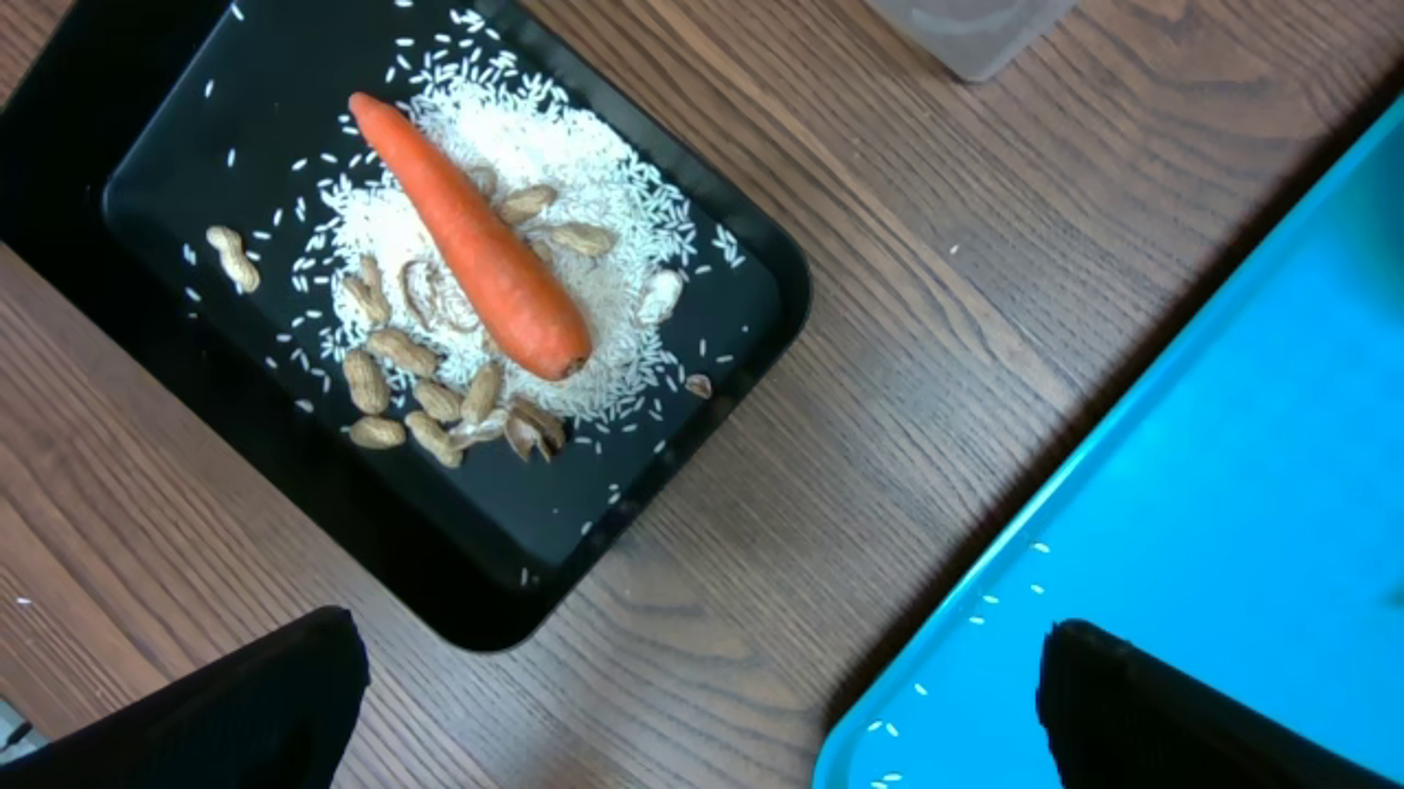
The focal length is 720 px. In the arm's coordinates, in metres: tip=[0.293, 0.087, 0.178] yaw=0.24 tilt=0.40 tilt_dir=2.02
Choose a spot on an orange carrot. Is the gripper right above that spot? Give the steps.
Orange carrot: at (472, 229)
Going straight down, the gripper lands at: (742, 456)
Error right in the image ≈ -0.092 m
Error up in the image ≈ 0.081 m
Image right, in the arm's axes = (cos(yaw), sin(yaw)) = (cos(0.24), sin(0.24)) = (0.971, 0.238)
Image up, in the arm's axes = (-sin(yaw), cos(yaw)) = (-0.238, 0.971)
Move = error right × image right + error up × image up = -0.092 × (0.971, 0.238) + 0.081 × (-0.238, 0.971) = (-0.109, 0.057) m
Target = tip + move = (0.293, 0.087) + (-0.109, 0.057) = (0.184, 0.144) m
Distance to move = √((-0.109)² + 0.057²) = 0.123 m
Lined up (within 0.02 m)? 0.123 ≥ 0.02, so no
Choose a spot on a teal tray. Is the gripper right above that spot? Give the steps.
Teal tray: at (1229, 441)
Going straight down, the gripper lands at: (742, 456)
Error right in the image ≈ 0.175 m
Error up in the image ≈ 0.011 m
Image right, in the arm's axes = (cos(yaw), sin(yaw)) = (cos(0.24), sin(0.24)) = (0.971, 0.238)
Image up, in the arm's axes = (-sin(yaw), cos(yaw)) = (-0.238, 0.971)
Move = error right × image right + error up × image up = 0.175 × (0.971, 0.238) + 0.011 × (-0.238, 0.971) = (0.167, 0.052) m
Target = tip + move = (0.293, 0.087) + (0.167, 0.052) = (0.460, 0.139) m
Distance to move = √(0.167² + 0.052²) = 0.175 m
Lined up (within 0.02 m)? 0.175 ≥ 0.02, so no
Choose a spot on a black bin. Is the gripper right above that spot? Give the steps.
Black bin: at (222, 132)
Going straight down, the gripper lands at: (742, 456)
Error right in the image ≈ -0.209 m
Error up in the image ≈ 0.125 m
Image right, in the arm's axes = (cos(yaw), sin(yaw)) = (cos(0.24), sin(0.24)) = (0.971, 0.238)
Image up, in the arm's axes = (-sin(yaw), cos(yaw)) = (-0.238, 0.971)
Move = error right × image right + error up × image up = -0.209 × (0.971, 0.238) + 0.125 × (-0.238, 0.971) = (-0.233, 0.072) m
Target = tip + move = (0.293, 0.087) + (-0.233, 0.072) = (0.060, 0.159) m
Distance to move = √((-0.233)² + 0.072²) = 0.244 m
Lined up (within 0.02 m)? 0.244 ≥ 0.02, so no
